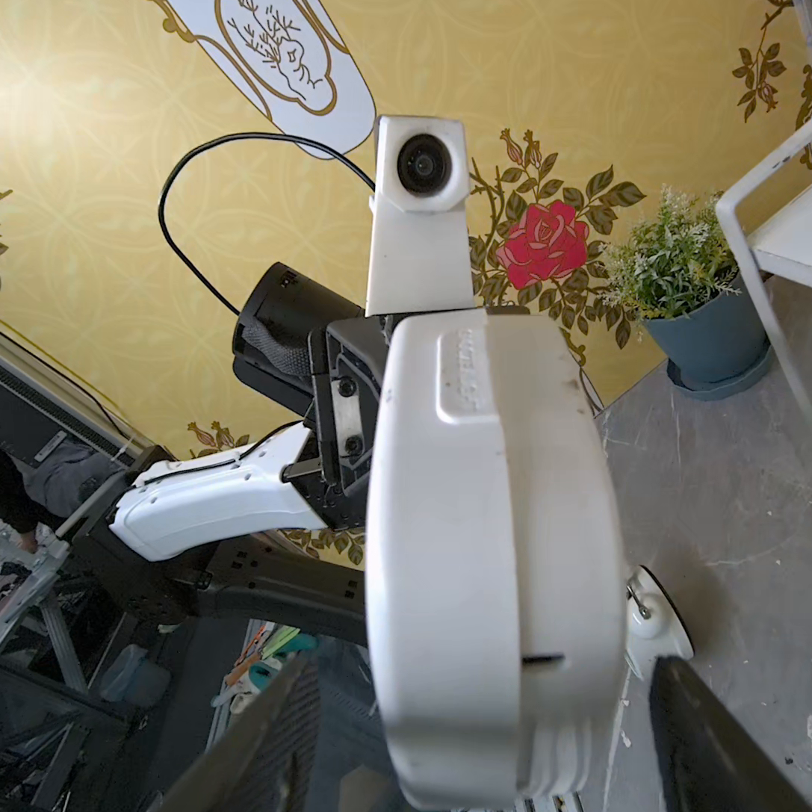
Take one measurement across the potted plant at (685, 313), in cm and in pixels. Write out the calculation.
Actual span ≈ 21.7 cm
Opposite edges: (651, 219), (716, 398)
Span in pixels = √((716 − 651)² + (398 − 219)²) = 190 px
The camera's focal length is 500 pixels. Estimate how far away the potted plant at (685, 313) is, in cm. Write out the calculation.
Distance = focal length × actual span / span in pixels = 500 × 21.7 / 190 = 57.1 cm
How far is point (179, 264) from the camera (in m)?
0.61
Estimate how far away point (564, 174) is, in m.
0.67
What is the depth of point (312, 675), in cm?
9.7
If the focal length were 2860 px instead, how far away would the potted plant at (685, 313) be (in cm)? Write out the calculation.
Distance = focal length × actual span / span in pixels = 2860 × 21.7 / 190 = 326.6 cm
